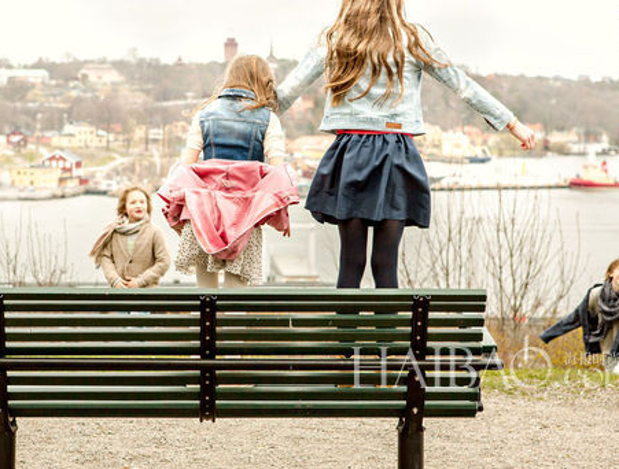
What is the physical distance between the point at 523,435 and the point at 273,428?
1160mm

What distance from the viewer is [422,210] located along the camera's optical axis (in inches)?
144

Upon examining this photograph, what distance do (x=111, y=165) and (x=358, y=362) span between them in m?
34.8

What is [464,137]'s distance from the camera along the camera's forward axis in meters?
17.4

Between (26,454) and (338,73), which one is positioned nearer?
(338,73)

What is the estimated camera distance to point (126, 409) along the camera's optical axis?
313cm

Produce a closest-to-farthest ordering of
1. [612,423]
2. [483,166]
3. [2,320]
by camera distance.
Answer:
[2,320]
[612,423]
[483,166]

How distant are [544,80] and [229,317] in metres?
29.6

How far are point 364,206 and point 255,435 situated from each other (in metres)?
1.62

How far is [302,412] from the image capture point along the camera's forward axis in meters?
3.17

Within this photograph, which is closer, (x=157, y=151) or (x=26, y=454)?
(x=26, y=454)

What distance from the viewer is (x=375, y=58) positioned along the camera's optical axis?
3610 millimetres

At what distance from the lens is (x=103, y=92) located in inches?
1594

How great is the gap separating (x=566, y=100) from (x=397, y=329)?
30.6 m

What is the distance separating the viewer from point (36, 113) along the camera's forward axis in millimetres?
39614

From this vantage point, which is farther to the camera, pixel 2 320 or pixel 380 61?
pixel 380 61

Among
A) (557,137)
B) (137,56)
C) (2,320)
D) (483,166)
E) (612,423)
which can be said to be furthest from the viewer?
(137,56)

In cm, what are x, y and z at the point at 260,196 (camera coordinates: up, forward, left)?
(14, 401, 19)

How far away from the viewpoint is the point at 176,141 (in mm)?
31210

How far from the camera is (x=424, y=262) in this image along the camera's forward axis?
14.6m

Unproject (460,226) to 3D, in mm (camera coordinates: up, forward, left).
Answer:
(89, 12513, -1767)

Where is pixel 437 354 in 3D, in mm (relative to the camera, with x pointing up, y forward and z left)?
(-352, 3140, -374)

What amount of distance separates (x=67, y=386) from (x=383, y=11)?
1.63 m
